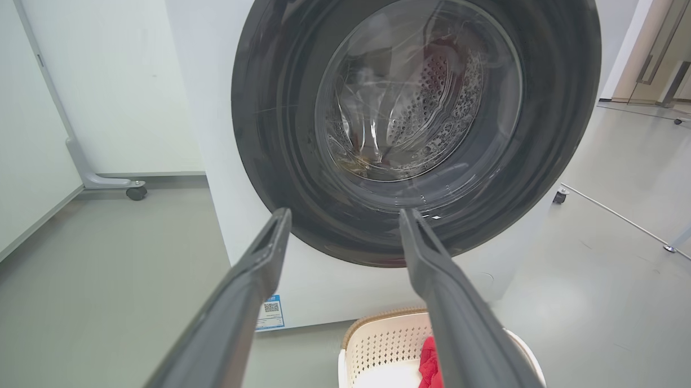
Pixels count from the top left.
Input: How much distance separates the camera from point (523, 218), in cm?
Output: 53.3
Input: How much distance separates the camera from point (105, 117), in cm?
Output: 102.9
Input: How much distance separates the camera from point (51, 345), in cm?
Output: 55.0
Input: How much distance separates the camera from point (417, 40), in cm?
Output: 36.0
Input: How much distance separates the camera from point (336, 238), in cm?
Output: 45.1
Input: How much distance separates the camera from point (94, 325), in cm?
Output: 60.3
